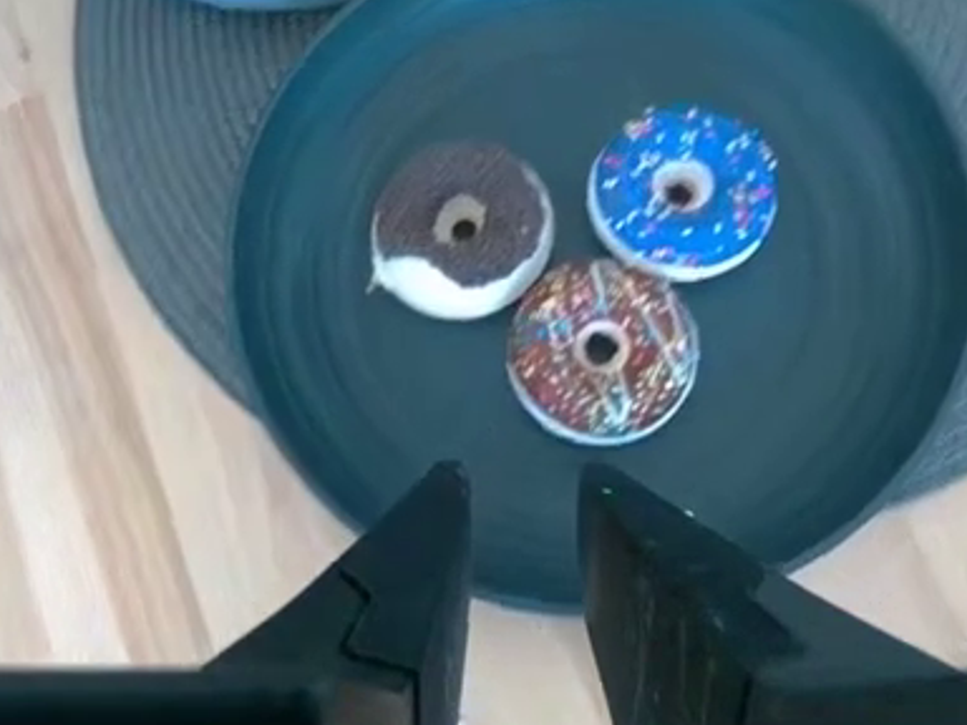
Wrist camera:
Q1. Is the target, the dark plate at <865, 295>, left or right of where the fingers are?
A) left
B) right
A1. B) right

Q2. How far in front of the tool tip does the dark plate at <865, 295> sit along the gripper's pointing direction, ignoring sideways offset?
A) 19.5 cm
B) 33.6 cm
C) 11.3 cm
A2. C) 11.3 cm

